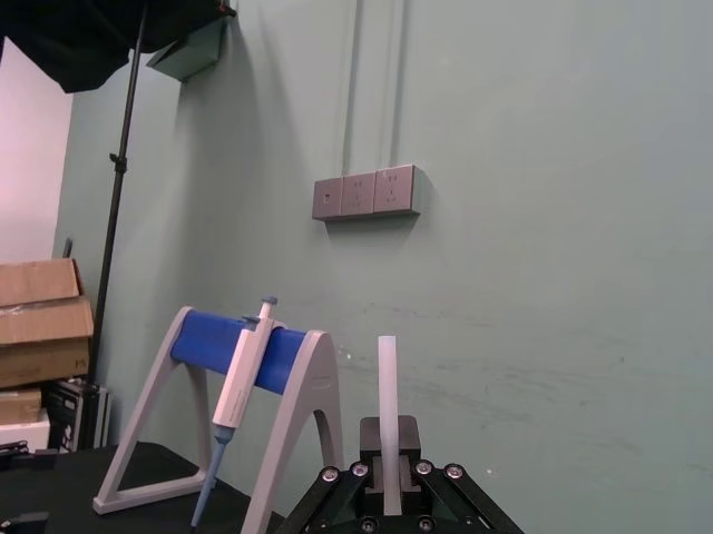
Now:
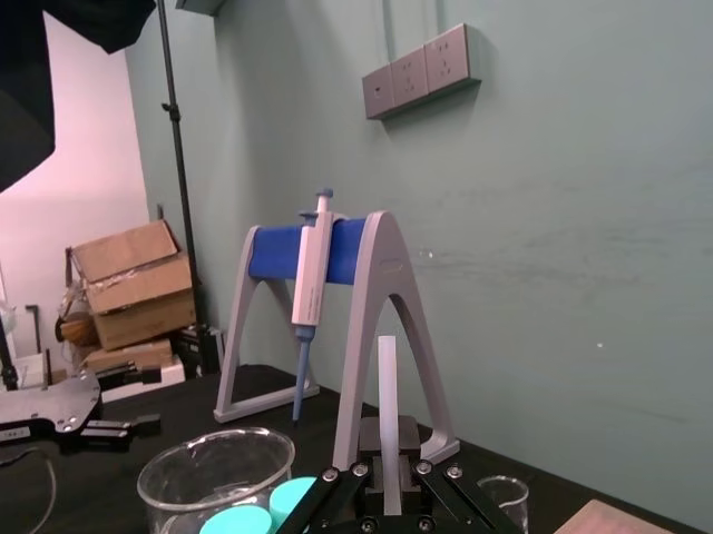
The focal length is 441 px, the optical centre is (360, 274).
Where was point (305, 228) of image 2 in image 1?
[245, 331]
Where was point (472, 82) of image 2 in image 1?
[412, 213]
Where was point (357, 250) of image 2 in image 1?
[290, 362]
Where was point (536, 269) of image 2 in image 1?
[443, 390]
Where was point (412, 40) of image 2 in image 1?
[366, 162]
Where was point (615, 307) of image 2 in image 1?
[506, 438]
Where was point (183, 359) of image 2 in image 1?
[51, 416]
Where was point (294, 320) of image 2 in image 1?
[216, 420]
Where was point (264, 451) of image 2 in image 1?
out of view
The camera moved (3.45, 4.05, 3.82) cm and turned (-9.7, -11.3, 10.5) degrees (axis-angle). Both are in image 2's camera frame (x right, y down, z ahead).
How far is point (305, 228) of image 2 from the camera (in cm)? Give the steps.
Same point in image 1: (245, 331)
Lens distortion: small
Without the rotation = (245, 331) rotated by (9.7, 11.3, -10.5) degrees = (340, 267)
Parallax in y = 267 - 228 = 39 px
Pixels from centre = 267 - 274 = -7 px
Depth = (focal length × move down - pixels from centre × move ahead) / parallax = (441 × 4.05 - (-7) × 3.82) / 39 = (1786.05 - (-26.74)) / 39 = 1812.79 / 39 = 46.5 cm
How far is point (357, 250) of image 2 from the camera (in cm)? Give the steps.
Same point in image 1: (290, 362)
Lens distortion: small
Without the rotation = (290, 362) rotated by (9.7, 11.3, -10.5) degrees = (388, 289)
Parallax in y = 289 - 250 = 39 px
Pixels from centre = 289 - 274 = 15 px
Depth = (focal length × move down - pixels from centre × move ahead) / parallax = (441 × 4.05 - 15 × 3.82) / 39 = (1786.05 - 57.3) / 39 = 1728.75 / 39 = 44.3 cm
